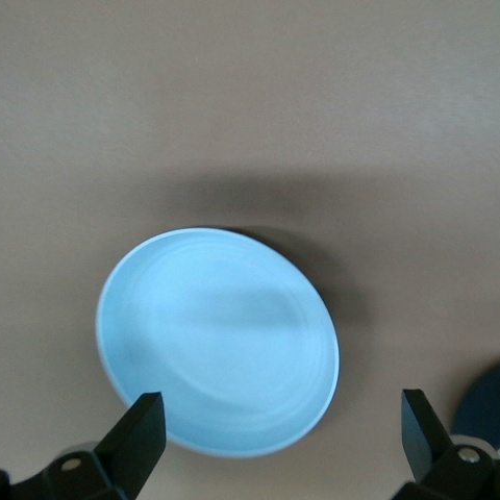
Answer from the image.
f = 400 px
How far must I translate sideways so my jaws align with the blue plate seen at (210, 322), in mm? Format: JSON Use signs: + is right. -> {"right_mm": -71}
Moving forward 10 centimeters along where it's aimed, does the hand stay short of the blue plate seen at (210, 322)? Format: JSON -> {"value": true}
